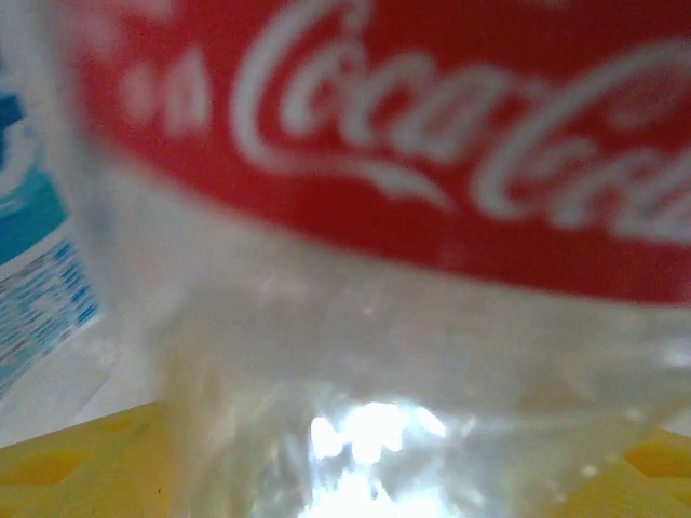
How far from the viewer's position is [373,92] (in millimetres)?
77

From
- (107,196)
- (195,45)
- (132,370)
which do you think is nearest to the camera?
(195,45)

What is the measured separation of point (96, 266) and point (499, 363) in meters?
0.097

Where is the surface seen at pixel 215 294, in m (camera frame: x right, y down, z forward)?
(-0.031, 0.008, 0.105)

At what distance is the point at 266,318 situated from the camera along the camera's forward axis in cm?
10.6

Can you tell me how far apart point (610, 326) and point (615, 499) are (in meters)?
0.032

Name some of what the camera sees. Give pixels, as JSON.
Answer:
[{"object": "clear red-labelled Coca-Cola bottle", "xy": [432, 140]}]

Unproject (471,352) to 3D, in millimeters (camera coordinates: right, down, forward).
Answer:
(30, 21, 96)

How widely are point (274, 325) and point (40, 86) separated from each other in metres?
0.071

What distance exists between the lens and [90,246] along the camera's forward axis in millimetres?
99

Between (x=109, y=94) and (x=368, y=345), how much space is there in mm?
78

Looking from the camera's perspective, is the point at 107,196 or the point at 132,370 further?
the point at 132,370

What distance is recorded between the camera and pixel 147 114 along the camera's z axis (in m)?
0.085

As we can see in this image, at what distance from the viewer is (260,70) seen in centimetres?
7.6

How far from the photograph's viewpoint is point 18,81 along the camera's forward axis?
8.0 cm

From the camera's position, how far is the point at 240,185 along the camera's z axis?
0.291 ft

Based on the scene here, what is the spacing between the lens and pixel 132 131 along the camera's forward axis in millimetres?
88

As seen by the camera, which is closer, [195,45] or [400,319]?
[195,45]
